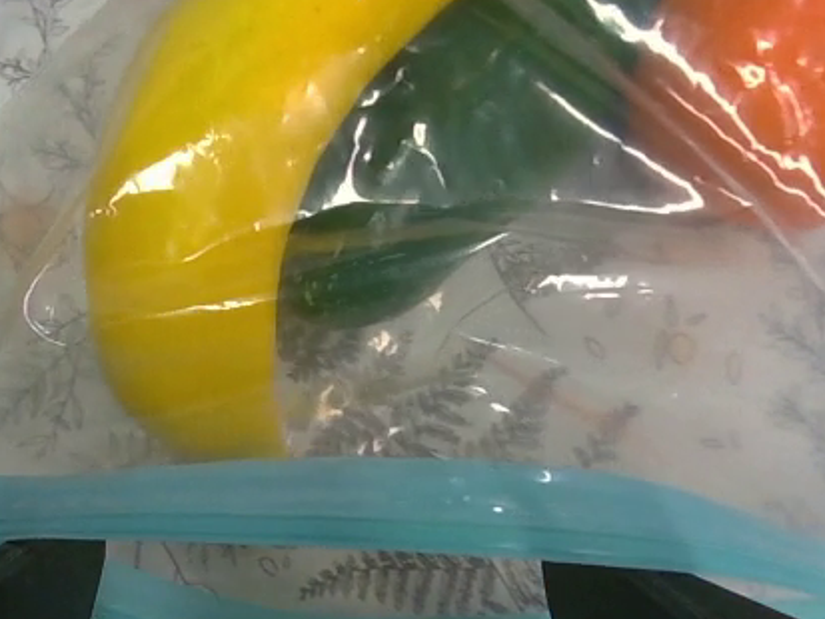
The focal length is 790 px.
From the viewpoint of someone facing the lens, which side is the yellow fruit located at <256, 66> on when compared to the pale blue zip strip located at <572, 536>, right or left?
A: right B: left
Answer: A
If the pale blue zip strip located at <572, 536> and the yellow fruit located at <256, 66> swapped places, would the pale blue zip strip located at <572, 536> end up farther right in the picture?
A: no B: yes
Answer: A
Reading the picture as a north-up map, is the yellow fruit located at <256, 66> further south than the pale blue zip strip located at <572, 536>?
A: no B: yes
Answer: A
